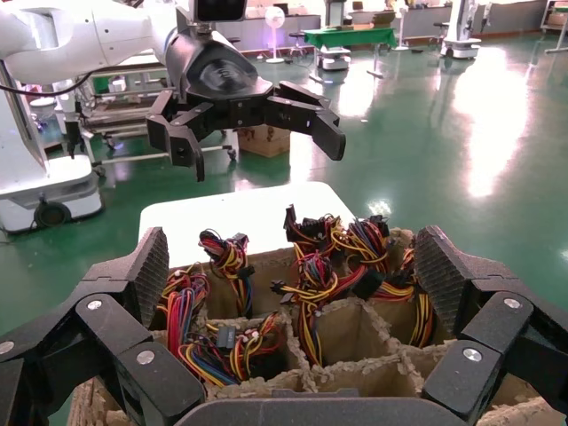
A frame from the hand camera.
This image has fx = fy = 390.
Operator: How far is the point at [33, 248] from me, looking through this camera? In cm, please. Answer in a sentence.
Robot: In this image, the depth of the point at [33, 248] is roughly 219 centimeters.
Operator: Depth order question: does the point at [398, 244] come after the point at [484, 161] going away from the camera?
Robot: nope
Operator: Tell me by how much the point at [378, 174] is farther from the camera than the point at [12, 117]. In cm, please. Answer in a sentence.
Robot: The camera's distance to the point at [378, 174] is greater than its distance to the point at [12, 117] by 69 centimeters.
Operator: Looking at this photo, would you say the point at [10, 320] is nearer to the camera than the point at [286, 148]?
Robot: yep
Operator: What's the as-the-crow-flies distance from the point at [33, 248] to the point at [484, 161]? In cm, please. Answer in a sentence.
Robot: The distance separating the point at [33, 248] and the point at [484, 161] is roughly 303 centimeters.
